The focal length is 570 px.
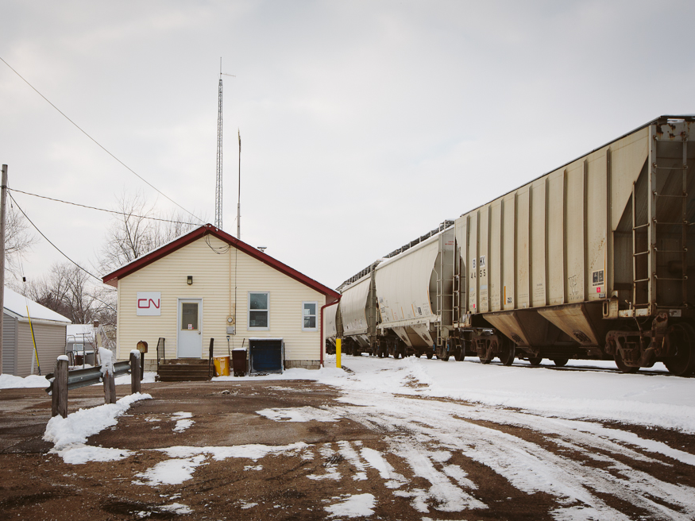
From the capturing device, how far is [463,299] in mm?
18638

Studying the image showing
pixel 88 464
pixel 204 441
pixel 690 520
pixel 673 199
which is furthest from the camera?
pixel 673 199

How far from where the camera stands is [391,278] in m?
25.1

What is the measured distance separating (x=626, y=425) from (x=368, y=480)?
13.6ft

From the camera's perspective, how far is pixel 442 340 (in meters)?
20.1

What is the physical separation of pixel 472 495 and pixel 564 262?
31.0 feet

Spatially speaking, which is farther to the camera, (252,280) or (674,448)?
(252,280)

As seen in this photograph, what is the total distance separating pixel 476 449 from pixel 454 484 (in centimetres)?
140

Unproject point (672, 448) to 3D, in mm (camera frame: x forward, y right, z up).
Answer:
(5940, 3352, -1941)

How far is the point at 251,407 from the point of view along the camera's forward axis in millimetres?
9992

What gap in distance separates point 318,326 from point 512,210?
330 inches

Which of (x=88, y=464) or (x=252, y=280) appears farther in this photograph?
(x=252, y=280)

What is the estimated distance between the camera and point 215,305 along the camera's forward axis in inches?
783

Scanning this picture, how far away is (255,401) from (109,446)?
4.69 meters

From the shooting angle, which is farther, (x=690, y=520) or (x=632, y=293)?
(x=632, y=293)

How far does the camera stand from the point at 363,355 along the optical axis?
38.8 m

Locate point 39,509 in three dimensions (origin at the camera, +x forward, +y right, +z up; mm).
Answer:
(4090, -2240, -1810)

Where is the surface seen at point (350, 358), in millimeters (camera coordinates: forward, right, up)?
(30680, 162, -5294)

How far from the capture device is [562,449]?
598 centimetres

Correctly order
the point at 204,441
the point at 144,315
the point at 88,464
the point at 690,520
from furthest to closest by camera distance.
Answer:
the point at 144,315, the point at 204,441, the point at 88,464, the point at 690,520

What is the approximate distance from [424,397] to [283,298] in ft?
31.1

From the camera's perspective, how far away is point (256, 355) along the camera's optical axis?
19.1 meters

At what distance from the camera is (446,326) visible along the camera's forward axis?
63.9ft
